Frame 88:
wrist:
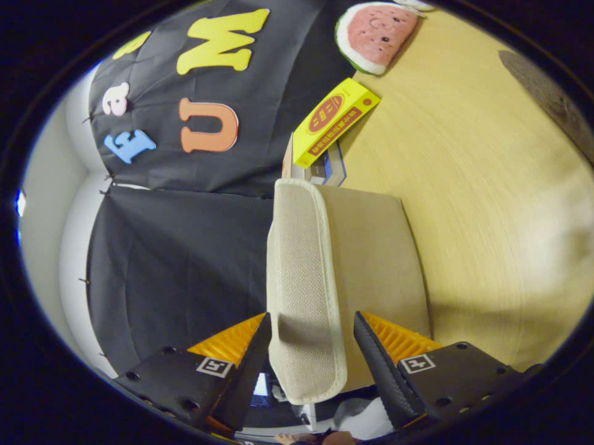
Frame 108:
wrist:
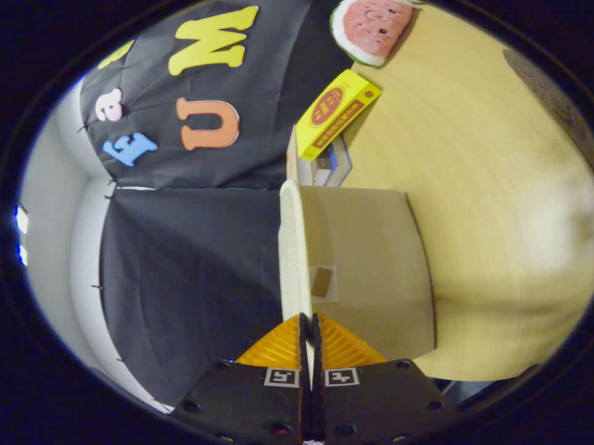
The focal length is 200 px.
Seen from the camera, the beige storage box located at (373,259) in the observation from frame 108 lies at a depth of 19cm.
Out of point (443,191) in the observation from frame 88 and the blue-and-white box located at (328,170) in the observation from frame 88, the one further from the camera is the blue-and-white box located at (328,170) in the observation from frame 88.
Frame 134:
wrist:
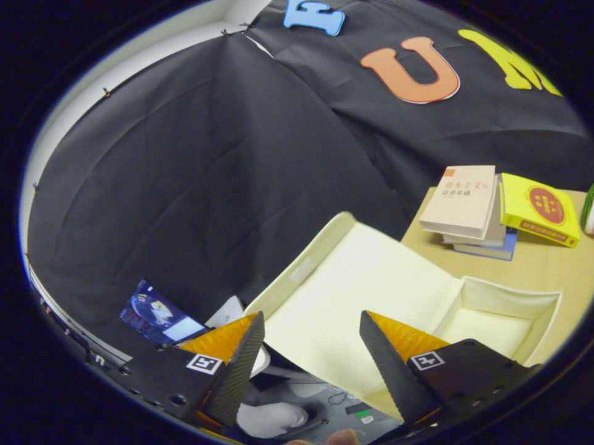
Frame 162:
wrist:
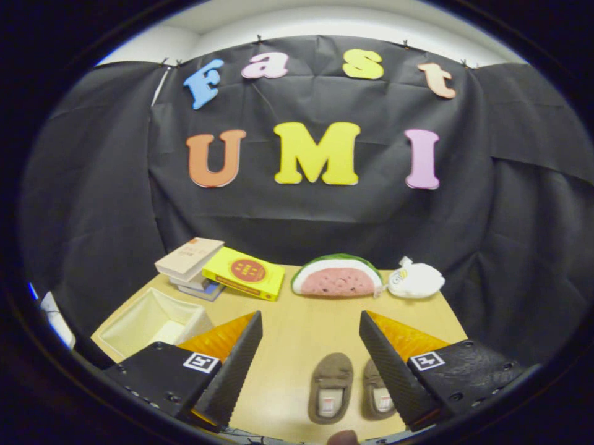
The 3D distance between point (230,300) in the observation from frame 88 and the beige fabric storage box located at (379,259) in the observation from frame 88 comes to 95cm.
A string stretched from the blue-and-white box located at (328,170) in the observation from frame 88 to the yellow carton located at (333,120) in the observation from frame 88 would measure 14cm.
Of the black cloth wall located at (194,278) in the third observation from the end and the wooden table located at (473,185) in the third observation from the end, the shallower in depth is the wooden table.
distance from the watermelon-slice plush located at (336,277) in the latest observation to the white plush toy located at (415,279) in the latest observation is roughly 26cm
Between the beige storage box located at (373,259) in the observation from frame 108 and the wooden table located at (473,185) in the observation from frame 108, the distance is 15cm.
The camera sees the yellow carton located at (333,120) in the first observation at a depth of 36cm.
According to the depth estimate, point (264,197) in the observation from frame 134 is 76cm from the camera.
